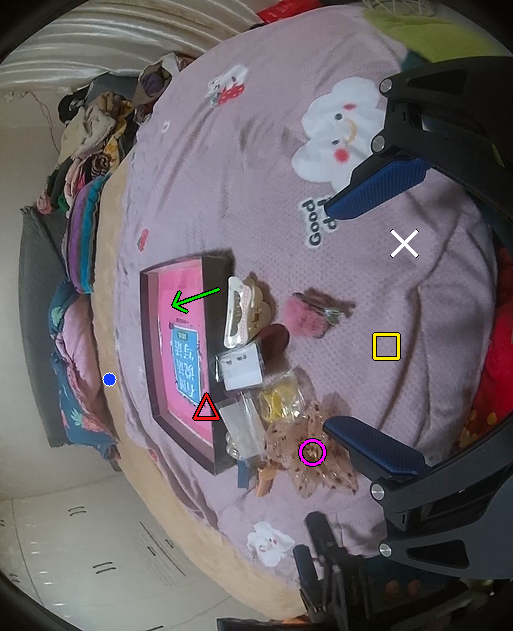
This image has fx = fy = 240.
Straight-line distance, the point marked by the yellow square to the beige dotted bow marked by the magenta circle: 12.2cm.
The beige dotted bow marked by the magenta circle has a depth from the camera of 20.4cm.
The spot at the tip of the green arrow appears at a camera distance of 39.3cm.
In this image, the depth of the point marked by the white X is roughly 16.0cm.
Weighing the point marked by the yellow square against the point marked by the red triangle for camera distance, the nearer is the point marked by the yellow square.
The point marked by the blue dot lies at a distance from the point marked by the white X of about 119.9cm.
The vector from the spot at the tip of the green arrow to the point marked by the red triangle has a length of 17.5cm.
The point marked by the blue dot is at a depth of 96.1cm.
